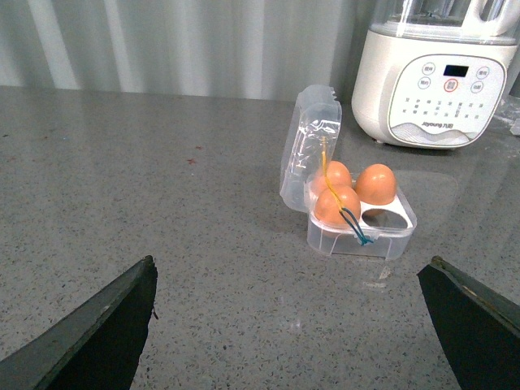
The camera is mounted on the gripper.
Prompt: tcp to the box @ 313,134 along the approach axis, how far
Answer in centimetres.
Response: 17.0 cm in the pointing direction.

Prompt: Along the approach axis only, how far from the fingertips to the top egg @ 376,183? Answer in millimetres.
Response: 213 mm from the fingertips.

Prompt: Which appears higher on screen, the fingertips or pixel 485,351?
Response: The fingertips are higher in the picture.

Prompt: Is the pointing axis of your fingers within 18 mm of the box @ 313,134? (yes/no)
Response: no

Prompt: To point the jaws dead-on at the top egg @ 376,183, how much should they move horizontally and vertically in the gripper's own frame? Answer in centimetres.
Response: Move 10.9 cm to the right and 7.9 cm down.

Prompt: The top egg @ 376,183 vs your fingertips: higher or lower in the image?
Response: The top egg @ 376,183 is higher in the image.

